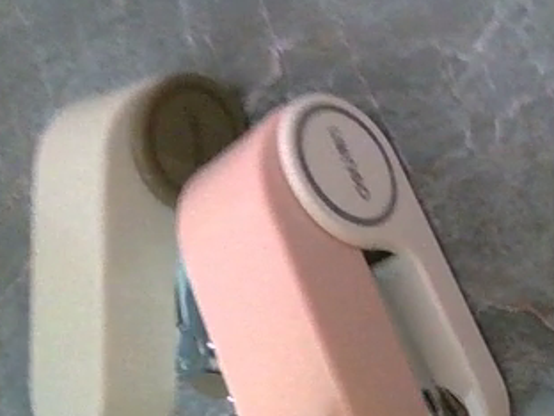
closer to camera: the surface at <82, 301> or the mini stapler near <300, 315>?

Of the surface at <82, 301> and the mini stapler near <300, 315>, the shallower in depth is the mini stapler near <300, 315>.

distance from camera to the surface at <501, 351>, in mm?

The distance between the lens and the surface at <501, 351> is 109 mm.

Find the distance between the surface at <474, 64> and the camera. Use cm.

The surface at <474, 64> lies at roughly 10 cm from the camera.

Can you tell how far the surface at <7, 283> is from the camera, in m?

Along the camera's viewing axis, the surface at <7, 283> is 0.22 m out.

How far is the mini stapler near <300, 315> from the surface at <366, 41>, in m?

The surface at <366, 41> lies at a distance from the mini stapler near <300, 315> of about 0.05 m.

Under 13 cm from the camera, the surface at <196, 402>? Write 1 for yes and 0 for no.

0

